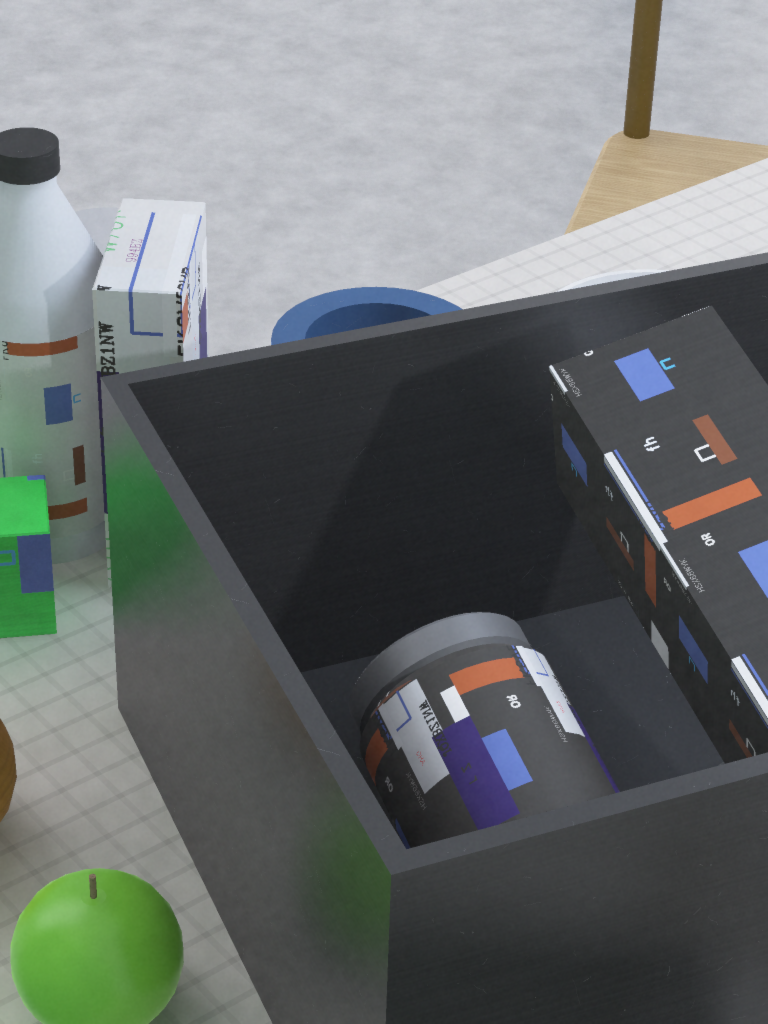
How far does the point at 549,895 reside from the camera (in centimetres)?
72.2

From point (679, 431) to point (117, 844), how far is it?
0.935ft

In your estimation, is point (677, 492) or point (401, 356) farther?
point (401, 356)

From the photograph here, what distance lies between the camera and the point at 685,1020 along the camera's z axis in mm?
786

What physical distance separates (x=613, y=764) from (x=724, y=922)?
22.3cm

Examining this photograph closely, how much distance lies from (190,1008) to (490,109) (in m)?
2.84

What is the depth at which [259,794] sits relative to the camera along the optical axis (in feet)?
2.67

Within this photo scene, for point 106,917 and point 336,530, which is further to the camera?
point 336,530

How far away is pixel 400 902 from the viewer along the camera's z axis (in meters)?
0.70

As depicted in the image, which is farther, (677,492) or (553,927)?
(677,492)

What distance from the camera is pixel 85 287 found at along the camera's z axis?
3.366 feet

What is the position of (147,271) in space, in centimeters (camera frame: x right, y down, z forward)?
(-10.3, -10.4, 100.3)

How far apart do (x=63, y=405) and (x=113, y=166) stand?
7.866 feet

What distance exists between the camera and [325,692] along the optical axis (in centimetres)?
101.9

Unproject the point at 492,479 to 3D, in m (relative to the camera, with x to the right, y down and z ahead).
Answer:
(0.047, -0.014, 1.012)

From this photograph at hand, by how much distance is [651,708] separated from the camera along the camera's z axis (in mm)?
1016

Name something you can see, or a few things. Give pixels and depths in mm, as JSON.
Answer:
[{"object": "bottle", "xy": [49, 343], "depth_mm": 1028}]

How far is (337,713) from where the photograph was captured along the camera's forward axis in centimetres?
100.8
